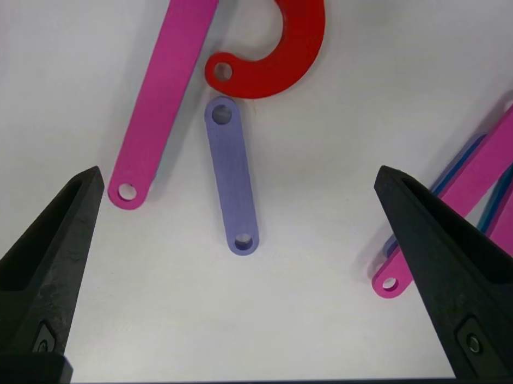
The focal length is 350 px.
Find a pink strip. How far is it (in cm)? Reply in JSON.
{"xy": [145, 129], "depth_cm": 17.2}
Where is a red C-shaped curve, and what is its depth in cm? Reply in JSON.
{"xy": [261, 78], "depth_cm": 17.1}
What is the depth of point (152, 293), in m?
0.21
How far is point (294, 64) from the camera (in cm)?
17.0
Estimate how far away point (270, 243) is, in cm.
20.4
